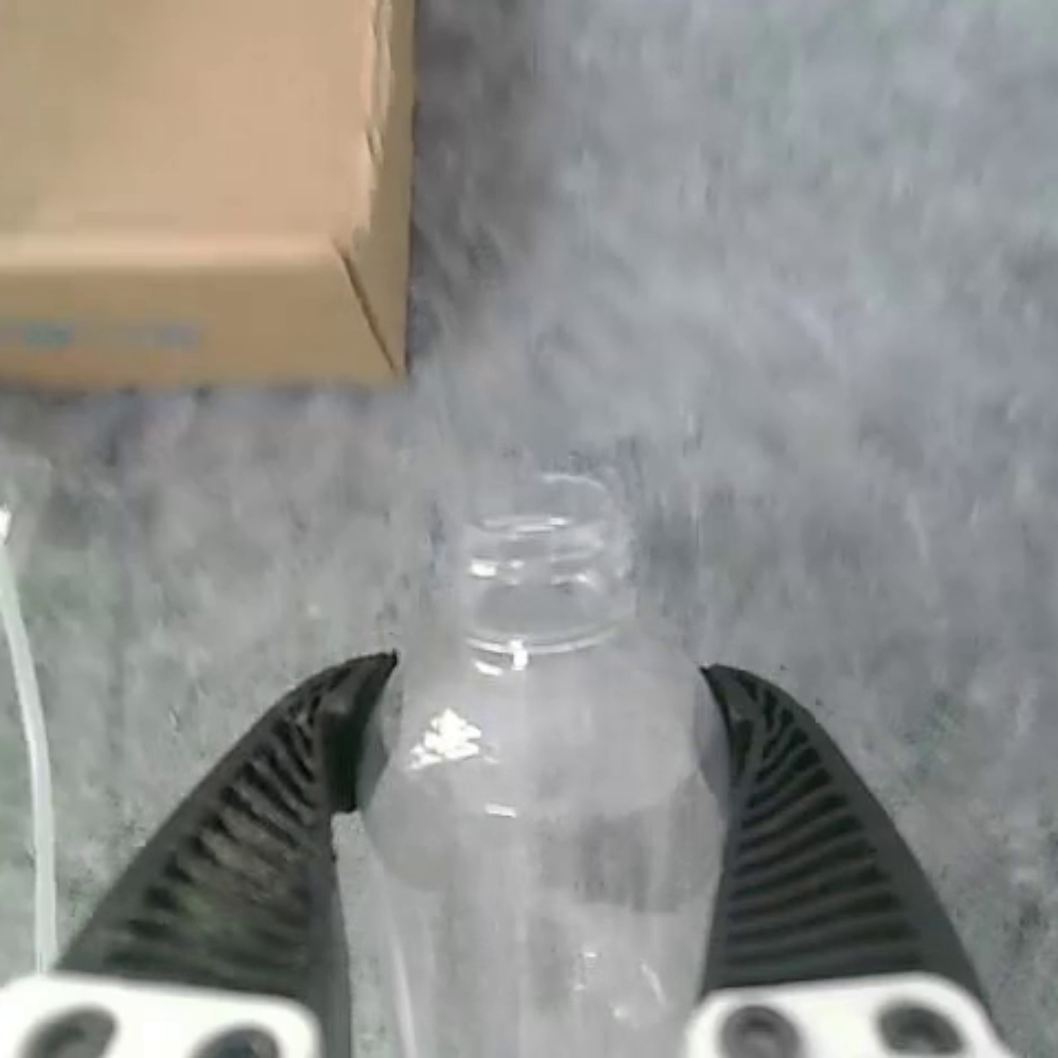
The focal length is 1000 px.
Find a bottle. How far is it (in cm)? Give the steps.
Position in the image: (547, 772)
Endpoints: (364, 767), (728, 767)
Size in pixels = 728 - 364 = 364 px
Real size ≈ 4.3 cm
Depth = focal length × real size / size in pixels = 1000 × 4.3 / 364 = 11.8 cm
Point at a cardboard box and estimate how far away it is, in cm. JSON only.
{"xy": [179, 175], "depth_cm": 21.7}
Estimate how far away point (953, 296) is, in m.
0.203
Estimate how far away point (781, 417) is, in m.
0.199
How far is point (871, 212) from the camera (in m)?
0.208
